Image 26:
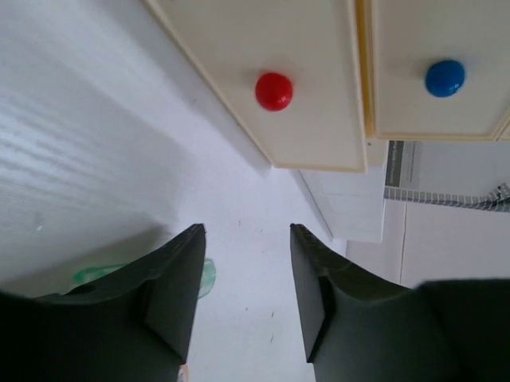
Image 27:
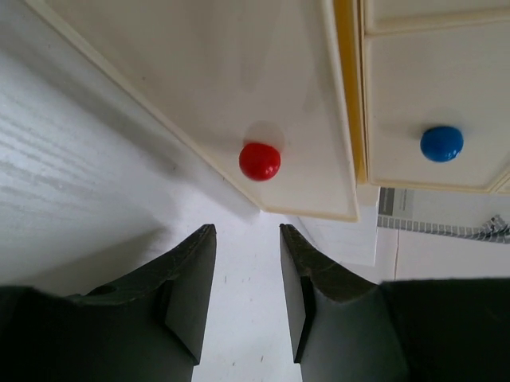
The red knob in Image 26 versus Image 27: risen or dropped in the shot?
risen

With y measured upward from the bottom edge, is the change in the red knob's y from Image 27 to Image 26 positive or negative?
positive

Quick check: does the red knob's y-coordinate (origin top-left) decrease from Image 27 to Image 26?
yes

